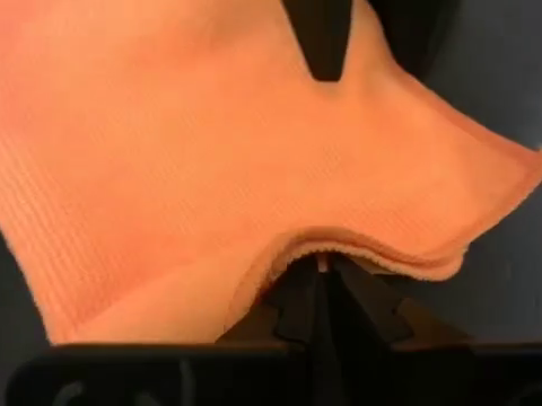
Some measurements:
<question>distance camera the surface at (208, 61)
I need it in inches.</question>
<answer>5.3 in</answer>
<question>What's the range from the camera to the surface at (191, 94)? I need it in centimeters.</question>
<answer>13.1 cm</answer>
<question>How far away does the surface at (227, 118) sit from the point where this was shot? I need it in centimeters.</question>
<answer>13.0 cm</answer>
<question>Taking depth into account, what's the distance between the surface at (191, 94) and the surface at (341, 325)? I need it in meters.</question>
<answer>0.093 m</answer>
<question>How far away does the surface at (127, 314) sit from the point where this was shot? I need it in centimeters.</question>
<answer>10.7 cm</answer>
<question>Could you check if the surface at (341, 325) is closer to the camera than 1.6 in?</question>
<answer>No</answer>
